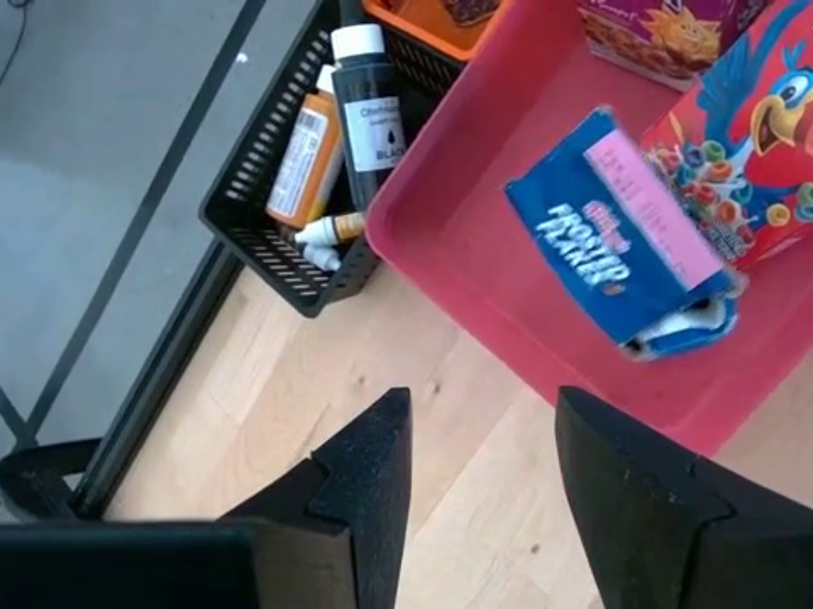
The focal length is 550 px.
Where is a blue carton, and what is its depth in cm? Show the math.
Location: (627, 220)
Opposite edges: (550, 151), (672, 313)
Span in pixels = √((672 - 550)² + (313 - 151)²) = 203 px
Actual span ≈ 6.4 cm
Depth = focal length · actual span / span in pixels = 550 · 6.4 / 203 = 17.3 cm
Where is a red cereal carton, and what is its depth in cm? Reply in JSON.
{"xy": [808, 110], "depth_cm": 19.3}
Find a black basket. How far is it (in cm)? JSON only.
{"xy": [307, 170], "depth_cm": 32.1}
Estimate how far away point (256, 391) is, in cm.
37.4
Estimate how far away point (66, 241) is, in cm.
177.1
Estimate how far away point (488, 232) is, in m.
0.313
